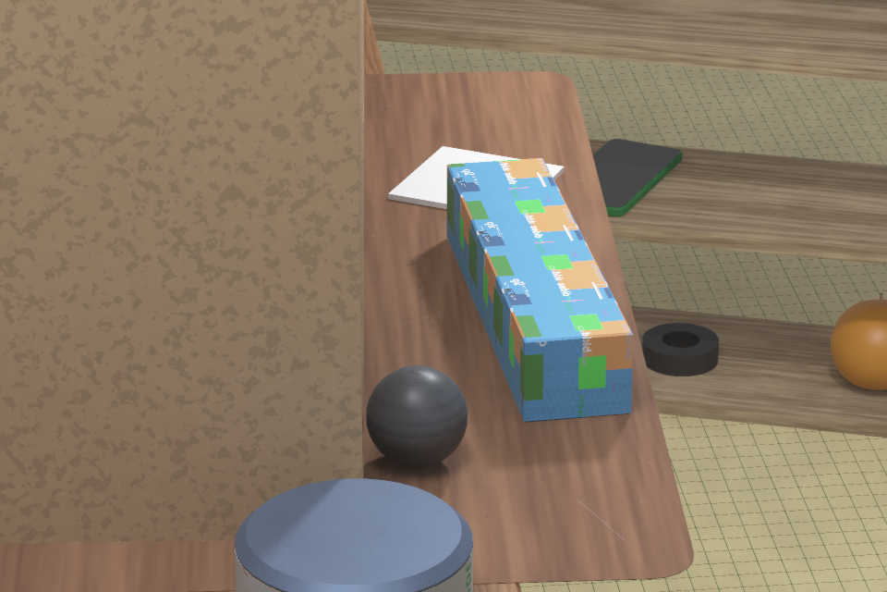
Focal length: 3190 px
The real-world distance between the spot at x=169, y=252 and the spot at x=259, y=279 is approximately 3 cm.
The ball at x=417, y=416 sits 123 cm from the camera.
The depth at the box at x=539, y=291 is 131 cm.
The spot at x=169, y=252 is at a depth of 115 cm.
The straight-line distance between the spot at x=303, y=326 and the ball at x=417, y=416 is 8 cm.
The spot at x=508, y=345 and the spot at x=717, y=58 sit about 122 cm from each other.
Out of the spot at x=554, y=249 and the spot at x=303, y=326, closest to the camera is the spot at x=303, y=326.
The camera sees the spot at x=508, y=345 at a depth of 131 cm.
